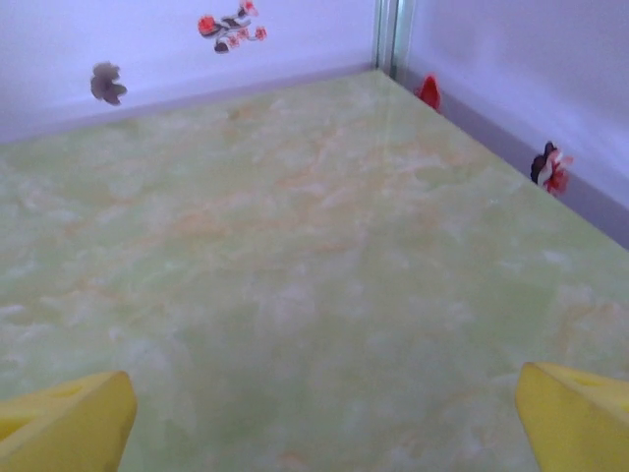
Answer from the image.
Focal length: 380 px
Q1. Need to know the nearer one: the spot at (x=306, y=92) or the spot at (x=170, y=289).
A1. The spot at (x=170, y=289)

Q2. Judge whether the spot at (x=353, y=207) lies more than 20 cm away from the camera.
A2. Yes

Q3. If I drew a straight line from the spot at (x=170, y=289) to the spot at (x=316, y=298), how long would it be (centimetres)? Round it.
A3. ~8 cm

